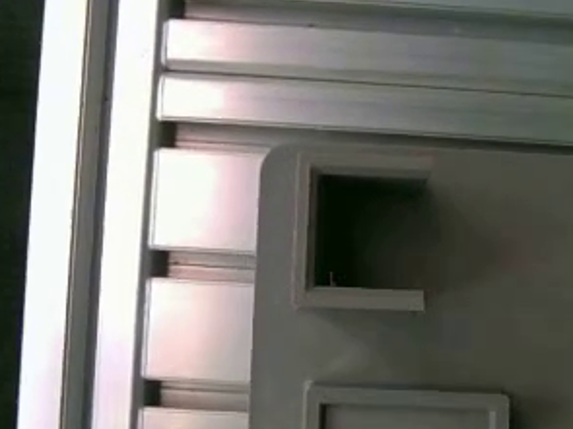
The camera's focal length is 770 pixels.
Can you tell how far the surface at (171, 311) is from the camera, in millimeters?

239

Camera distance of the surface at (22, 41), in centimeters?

115.4

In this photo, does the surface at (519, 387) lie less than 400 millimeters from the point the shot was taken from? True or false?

True.

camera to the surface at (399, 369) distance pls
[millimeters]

224

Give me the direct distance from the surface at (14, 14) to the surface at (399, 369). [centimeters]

107.4

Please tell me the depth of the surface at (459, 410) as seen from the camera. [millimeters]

212

